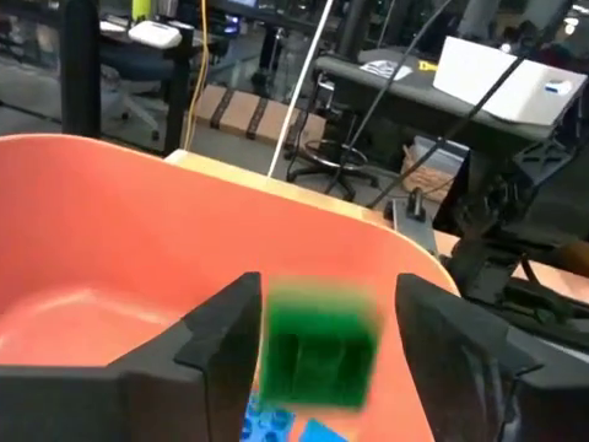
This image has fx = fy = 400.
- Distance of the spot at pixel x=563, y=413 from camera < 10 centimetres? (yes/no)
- Yes.
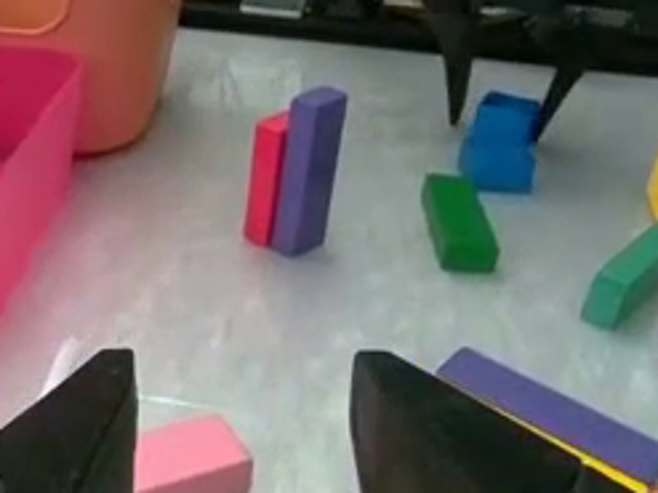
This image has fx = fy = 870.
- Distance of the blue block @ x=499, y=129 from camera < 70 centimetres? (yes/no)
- Yes.
